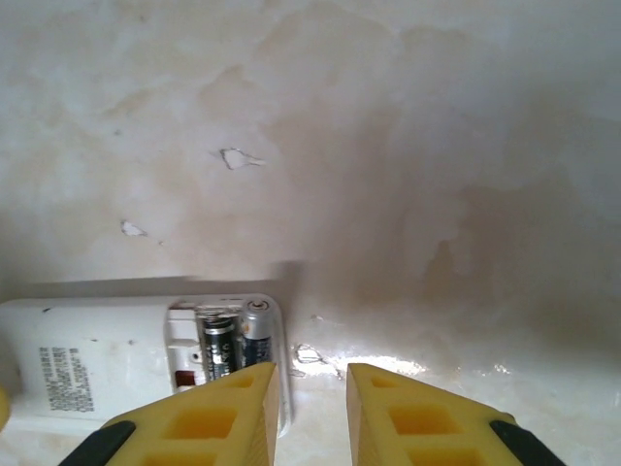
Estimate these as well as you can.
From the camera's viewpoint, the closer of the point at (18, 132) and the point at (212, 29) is the point at (212, 29).
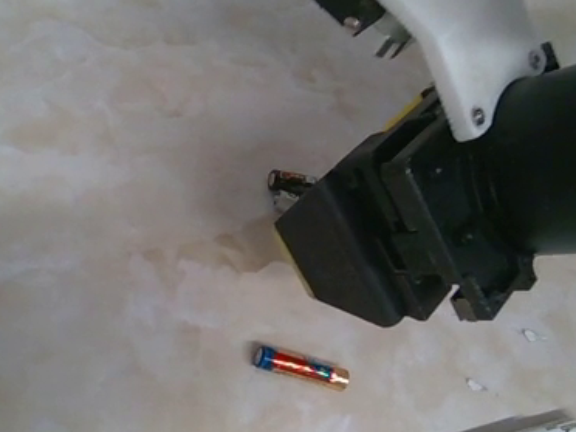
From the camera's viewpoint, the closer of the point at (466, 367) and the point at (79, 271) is the point at (79, 271).
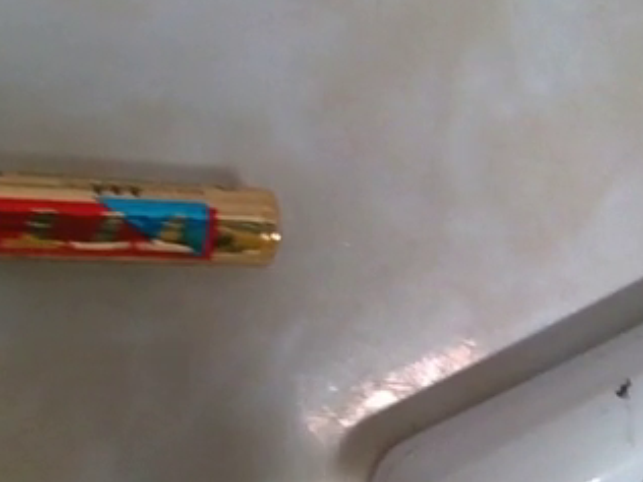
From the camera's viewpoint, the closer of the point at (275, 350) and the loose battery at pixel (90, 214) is the loose battery at pixel (90, 214).
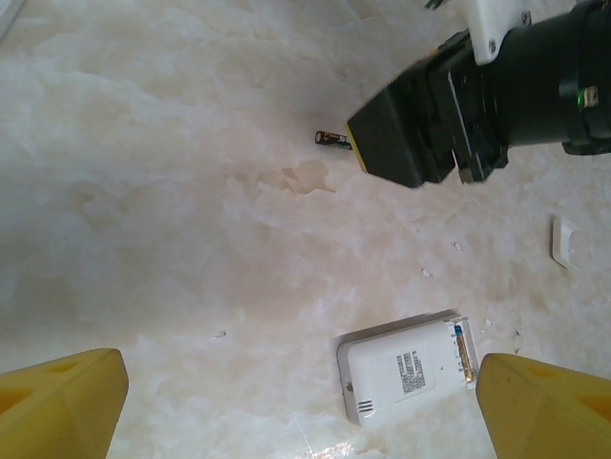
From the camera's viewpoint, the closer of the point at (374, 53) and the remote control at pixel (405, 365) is the remote control at pixel (405, 365).
